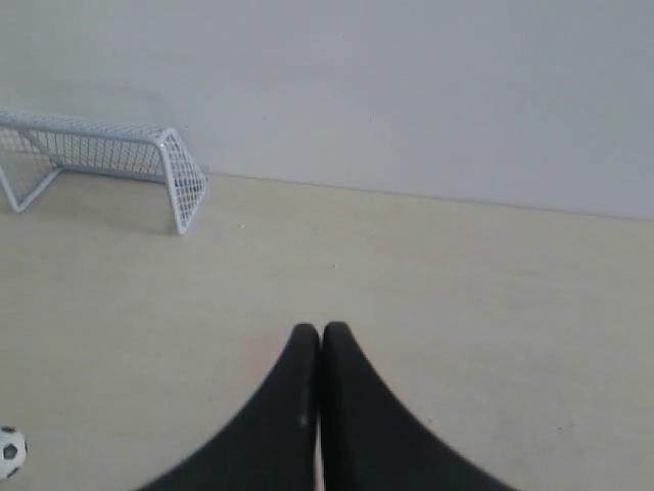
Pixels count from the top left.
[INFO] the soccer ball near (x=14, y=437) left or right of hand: Left
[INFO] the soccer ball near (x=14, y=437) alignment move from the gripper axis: 226 millimetres left; 205 millimetres down
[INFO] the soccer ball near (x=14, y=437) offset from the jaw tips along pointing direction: 196 millimetres
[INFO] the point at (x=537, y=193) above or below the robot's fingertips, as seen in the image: Above
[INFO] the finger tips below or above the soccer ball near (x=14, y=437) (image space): Above
